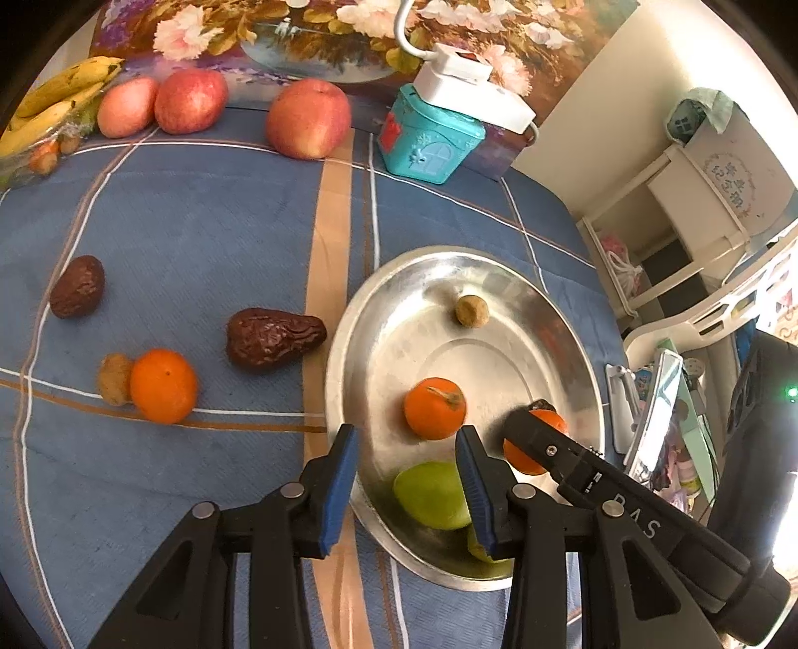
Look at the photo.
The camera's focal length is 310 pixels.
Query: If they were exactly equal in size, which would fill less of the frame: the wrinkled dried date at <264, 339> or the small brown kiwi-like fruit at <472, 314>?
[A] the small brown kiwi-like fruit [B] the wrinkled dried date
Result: A
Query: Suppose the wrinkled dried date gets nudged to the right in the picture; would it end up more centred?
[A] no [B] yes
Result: B
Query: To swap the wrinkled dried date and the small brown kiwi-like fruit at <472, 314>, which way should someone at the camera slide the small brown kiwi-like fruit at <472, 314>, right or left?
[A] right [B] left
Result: B
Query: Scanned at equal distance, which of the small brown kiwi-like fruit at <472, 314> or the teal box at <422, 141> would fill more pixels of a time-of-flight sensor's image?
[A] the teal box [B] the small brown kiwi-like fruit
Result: A
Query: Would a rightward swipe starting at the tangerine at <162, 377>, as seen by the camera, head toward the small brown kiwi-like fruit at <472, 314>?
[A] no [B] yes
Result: B
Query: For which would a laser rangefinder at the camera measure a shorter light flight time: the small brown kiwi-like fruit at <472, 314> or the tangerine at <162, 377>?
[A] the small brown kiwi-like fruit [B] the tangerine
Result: B
